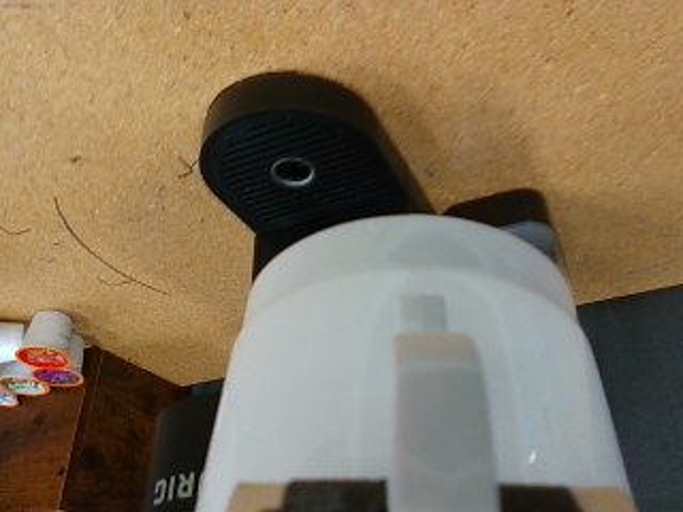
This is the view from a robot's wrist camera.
<question>The spot at 417,133 and the spot at 634,30: distance? Report lengths in millimeters.</question>
<answer>139 millimetres.</answer>
<question>Estimate the distance from the camera to the spot at 417,133. Report lengths in millimeters.</question>
<answer>431 millimetres.</answer>
<question>What's the range from the camera to the spot at 643,284? Report lengths in millimeters.</question>
<answer>603 millimetres.</answer>
<question>how far away is the spot at 316,144 from the camera in this shot
Report lengths in millimeters.</question>
<answer>395 millimetres.</answer>
<question>More than 400 millimetres between the camera and the spot at 227,357?</question>
<answer>Yes.</answer>
